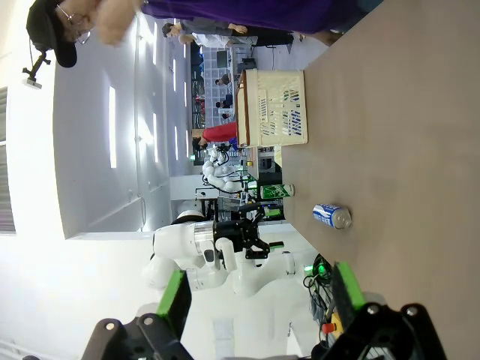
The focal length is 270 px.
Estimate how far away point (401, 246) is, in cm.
39.2
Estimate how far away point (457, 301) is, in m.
0.25
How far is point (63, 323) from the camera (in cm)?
152.9
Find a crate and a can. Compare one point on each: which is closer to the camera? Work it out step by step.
Crate: at (272, 95), depth ≈ 79.7 cm
Can: at (334, 215), depth ≈ 56.4 cm
Depths: 56.4 < 79.7
Closer: can
